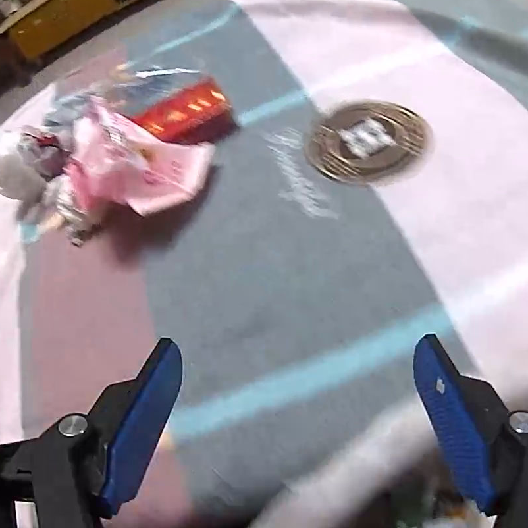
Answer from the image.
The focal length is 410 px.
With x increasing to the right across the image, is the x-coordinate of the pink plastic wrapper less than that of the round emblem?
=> yes
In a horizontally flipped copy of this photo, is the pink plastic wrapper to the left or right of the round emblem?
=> right
